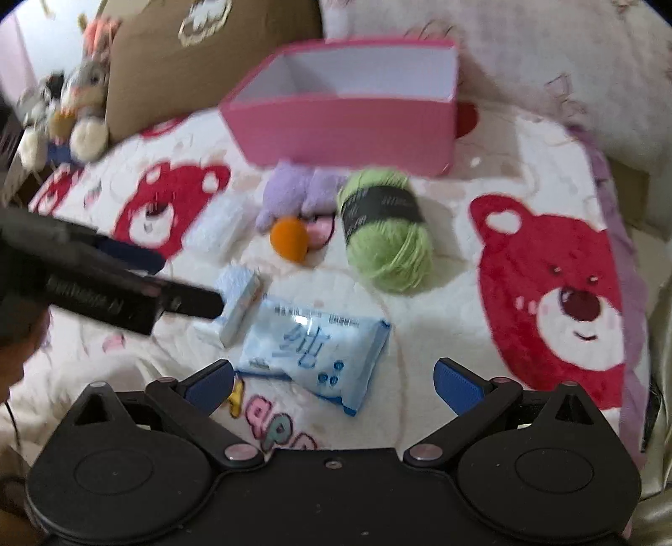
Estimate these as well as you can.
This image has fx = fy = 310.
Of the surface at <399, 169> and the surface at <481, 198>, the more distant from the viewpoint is the surface at <399, 169>.
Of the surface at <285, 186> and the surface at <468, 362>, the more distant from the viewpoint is the surface at <285, 186>.
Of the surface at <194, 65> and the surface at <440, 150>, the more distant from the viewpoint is the surface at <194, 65>.
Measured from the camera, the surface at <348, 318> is 25.1 centimetres away.
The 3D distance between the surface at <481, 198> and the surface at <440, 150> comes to 6.9 centimetres.
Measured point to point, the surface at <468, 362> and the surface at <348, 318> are 10.3 centimetres apart.
